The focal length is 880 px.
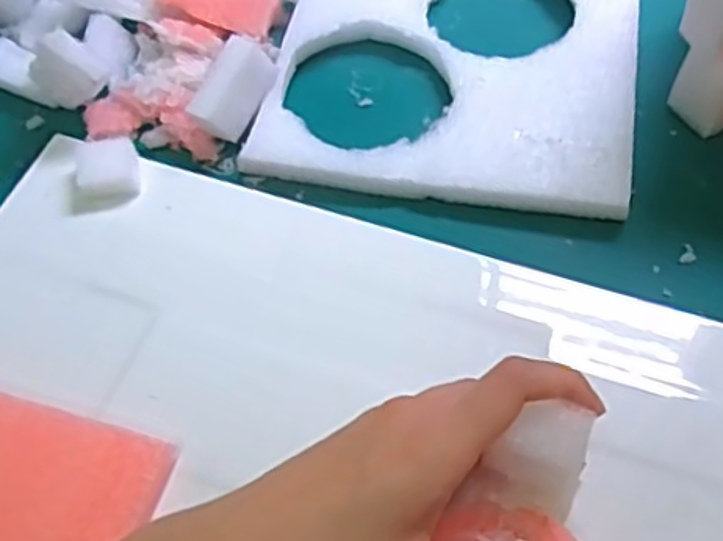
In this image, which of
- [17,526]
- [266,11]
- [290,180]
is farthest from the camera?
[266,11]

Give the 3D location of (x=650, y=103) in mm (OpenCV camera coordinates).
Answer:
(143, -82, 420)

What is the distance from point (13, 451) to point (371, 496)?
0.142 m

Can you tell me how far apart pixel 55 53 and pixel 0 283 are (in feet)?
0.328

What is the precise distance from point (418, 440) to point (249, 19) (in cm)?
26.3

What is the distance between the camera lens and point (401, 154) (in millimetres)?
403

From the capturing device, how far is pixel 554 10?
0.456 meters

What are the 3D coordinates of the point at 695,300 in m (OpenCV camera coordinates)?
(0.145, 0.013, 0.369)

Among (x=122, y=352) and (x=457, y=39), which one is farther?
(x=457, y=39)

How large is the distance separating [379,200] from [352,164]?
0.84 inches

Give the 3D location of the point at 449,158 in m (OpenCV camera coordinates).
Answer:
(0.041, -0.051, 0.398)

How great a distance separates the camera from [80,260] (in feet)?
1.279

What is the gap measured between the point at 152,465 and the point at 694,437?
0.654ft

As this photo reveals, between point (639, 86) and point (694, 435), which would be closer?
point (694, 435)

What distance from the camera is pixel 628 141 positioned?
393mm

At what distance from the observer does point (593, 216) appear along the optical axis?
15.32 inches

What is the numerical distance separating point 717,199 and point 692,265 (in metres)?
0.040

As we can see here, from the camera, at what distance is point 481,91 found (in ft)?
1.369

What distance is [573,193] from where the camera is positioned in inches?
15.25

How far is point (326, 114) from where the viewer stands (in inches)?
16.78

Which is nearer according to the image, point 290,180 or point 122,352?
point 122,352

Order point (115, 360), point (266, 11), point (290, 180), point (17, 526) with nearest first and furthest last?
point (17, 526) → point (115, 360) → point (290, 180) → point (266, 11)

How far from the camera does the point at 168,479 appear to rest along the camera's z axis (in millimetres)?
336
